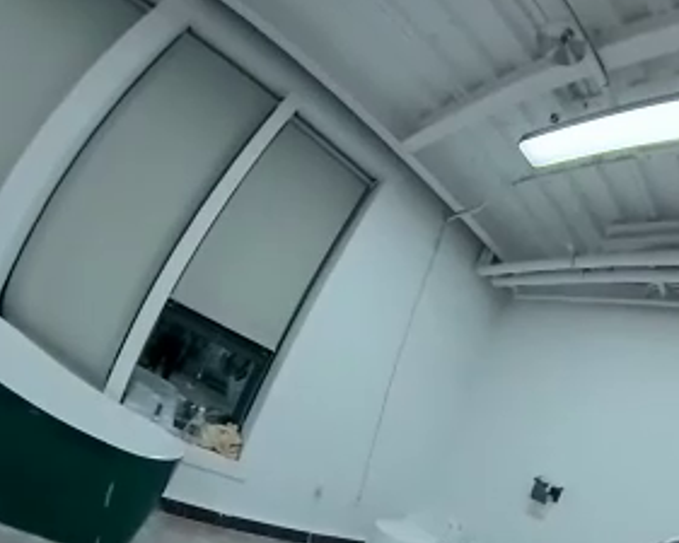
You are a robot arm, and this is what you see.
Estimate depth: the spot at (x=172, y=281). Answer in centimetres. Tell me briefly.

The camera is separated from the spot at (x=172, y=281) by 212.7 cm.

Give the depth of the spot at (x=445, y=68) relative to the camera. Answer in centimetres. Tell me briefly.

The spot at (x=445, y=68) sits 201.9 cm from the camera.

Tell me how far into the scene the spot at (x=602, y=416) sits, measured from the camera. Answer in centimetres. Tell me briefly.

The spot at (x=602, y=416) is at a depth of 170.8 cm.

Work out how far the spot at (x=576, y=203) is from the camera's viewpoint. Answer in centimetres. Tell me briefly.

The spot at (x=576, y=203) has a depth from the camera of 217.8 cm.

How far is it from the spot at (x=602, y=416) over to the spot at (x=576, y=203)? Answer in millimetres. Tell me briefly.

The spot at (x=602, y=416) and the spot at (x=576, y=203) sit about 1451 mm from each other.

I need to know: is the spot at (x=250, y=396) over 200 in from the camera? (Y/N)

N.

